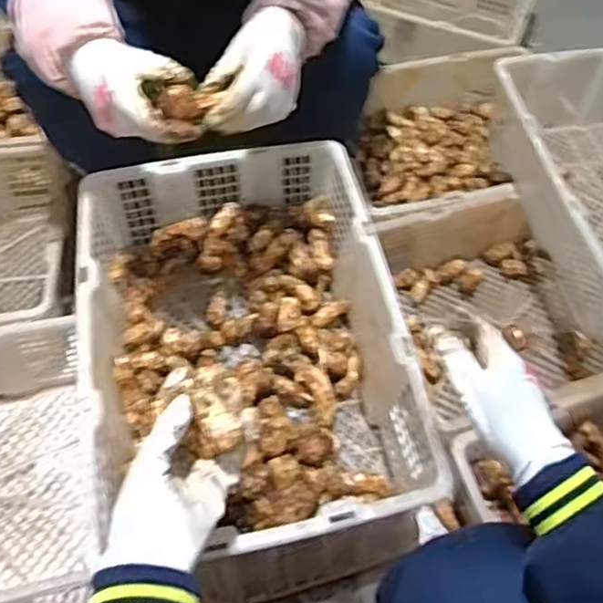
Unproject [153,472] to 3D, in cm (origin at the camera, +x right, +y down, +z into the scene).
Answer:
(-11.1, 12.2, 52.1)

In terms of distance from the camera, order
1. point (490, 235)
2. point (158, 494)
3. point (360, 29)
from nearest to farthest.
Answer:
point (158, 494)
point (360, 29)
point (490, 235)

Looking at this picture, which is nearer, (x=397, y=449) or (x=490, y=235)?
(x=397, y=449)

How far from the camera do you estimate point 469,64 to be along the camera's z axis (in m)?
1.428

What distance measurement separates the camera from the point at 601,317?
1.010 metres

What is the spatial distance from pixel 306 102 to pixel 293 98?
0.175m

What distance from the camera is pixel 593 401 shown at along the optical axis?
96.3 centimetres

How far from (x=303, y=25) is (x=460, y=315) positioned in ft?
1.229

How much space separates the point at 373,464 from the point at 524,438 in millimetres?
335

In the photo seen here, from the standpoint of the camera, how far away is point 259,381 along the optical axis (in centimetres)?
82.7

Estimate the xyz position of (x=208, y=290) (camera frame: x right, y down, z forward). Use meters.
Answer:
(-0.133, -0.024, 0.950)

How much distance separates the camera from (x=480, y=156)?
139.0 centimetres

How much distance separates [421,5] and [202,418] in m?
1.476

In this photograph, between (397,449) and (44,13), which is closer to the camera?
(44,13)

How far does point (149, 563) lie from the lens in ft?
1.674

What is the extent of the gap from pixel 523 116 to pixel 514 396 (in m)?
0.595

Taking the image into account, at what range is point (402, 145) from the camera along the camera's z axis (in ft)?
4.291

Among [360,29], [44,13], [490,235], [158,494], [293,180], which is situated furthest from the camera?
[490,235]

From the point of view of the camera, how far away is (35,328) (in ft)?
3.446

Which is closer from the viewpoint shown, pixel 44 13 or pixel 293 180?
pixel 44 13

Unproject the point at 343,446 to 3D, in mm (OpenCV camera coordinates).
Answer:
(53, 171, 858)

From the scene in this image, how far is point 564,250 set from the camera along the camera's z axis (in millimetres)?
1034

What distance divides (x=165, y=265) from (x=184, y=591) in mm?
500
